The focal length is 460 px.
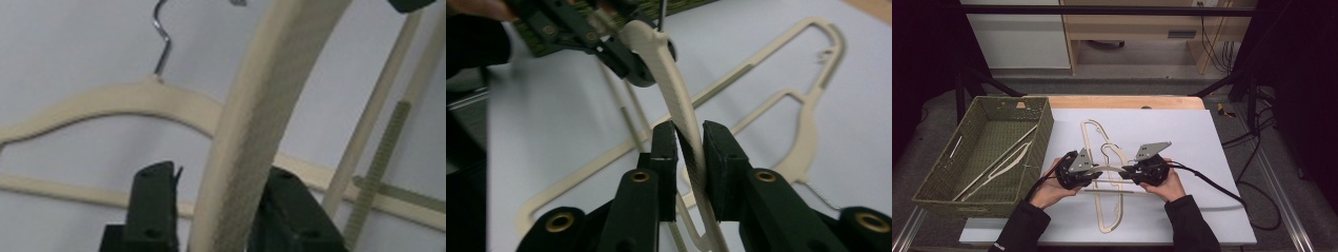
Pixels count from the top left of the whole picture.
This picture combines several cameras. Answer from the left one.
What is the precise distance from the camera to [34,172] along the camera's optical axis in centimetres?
21.7

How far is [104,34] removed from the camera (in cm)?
27.0

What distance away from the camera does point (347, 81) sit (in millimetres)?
233

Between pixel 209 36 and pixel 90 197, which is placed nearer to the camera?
pixel 90 197

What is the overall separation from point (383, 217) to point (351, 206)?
1.3 cm

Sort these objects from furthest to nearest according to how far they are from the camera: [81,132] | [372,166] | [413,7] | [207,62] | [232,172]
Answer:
[207,62] > [81,132] > [372,166] > [413,7] > [232,172]

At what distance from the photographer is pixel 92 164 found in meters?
0.217

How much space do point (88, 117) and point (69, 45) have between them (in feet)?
0.199

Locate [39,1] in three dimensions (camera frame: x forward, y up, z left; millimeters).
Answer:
(295, 81, 119)

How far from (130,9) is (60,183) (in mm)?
121

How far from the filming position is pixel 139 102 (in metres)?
0.232

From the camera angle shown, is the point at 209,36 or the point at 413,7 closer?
the point at 413,7

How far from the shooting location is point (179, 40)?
0.261 meters

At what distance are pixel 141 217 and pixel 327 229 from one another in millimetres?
33

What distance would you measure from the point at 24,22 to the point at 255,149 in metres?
0.256

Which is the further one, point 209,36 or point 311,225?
point 209,36

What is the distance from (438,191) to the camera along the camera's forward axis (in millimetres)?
195

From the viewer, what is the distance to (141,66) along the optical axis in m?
0.252

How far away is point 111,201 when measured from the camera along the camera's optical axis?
202 millimetres

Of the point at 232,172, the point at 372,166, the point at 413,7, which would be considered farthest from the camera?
the point at 372,166

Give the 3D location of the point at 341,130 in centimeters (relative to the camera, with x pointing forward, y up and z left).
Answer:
(21.7, -0.3, -5.2)

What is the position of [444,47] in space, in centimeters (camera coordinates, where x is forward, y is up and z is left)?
(24.0, 3.7, -10.5)

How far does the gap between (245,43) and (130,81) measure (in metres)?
0.064
